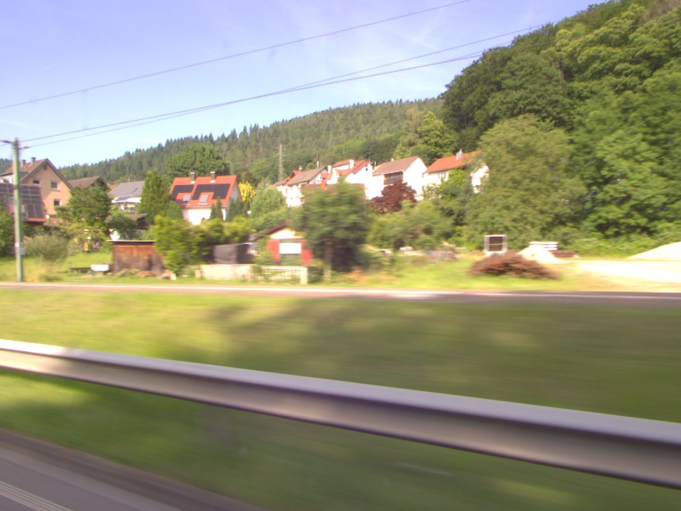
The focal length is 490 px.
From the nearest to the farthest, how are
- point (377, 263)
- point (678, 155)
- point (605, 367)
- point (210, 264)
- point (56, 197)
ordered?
point (605, 367), point (210, 264), point (377, 263), point (678, 155), point (56, 197)

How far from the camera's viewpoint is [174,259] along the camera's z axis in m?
28.0

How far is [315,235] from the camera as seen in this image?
2271cm

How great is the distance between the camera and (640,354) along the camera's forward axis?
4810mm

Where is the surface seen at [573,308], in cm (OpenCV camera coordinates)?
(278, 61, 601)

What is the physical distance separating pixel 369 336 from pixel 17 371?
448cm

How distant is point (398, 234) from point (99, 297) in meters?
29.8

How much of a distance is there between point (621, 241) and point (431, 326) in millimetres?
65107

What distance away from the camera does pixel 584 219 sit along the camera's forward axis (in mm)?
66385

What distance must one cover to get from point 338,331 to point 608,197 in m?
62.2

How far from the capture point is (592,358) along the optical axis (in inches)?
192

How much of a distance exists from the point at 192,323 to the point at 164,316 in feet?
2.03

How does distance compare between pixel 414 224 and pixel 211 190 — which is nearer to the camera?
pixel 414 224

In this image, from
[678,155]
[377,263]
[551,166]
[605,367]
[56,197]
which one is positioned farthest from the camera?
[56,197]

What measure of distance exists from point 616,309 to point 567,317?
0.76m

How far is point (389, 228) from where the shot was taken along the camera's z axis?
3881cm

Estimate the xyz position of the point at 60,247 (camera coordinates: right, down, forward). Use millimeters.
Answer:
(-21390, -619, 36430)

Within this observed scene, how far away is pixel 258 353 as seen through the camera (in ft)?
18.5

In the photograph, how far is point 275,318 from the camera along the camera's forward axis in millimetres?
6699

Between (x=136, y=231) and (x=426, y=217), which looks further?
(x=136, y=231)

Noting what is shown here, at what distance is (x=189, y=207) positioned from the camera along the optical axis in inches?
3057

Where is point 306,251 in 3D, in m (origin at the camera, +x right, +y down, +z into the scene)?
(-1.83, -0.19, 25.60)
